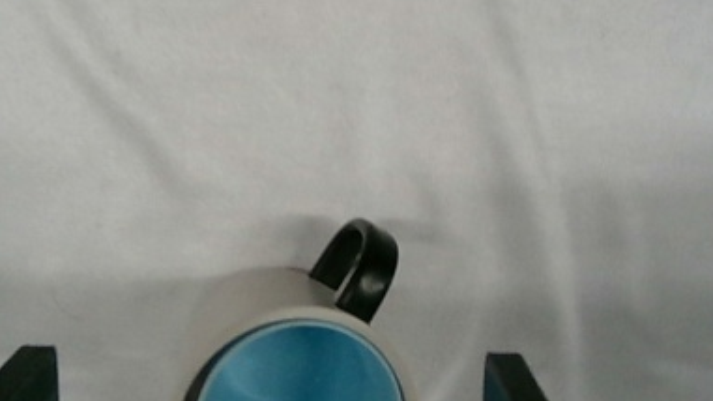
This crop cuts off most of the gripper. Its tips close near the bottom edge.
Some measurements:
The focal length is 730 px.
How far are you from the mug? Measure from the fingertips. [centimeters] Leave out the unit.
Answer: 16
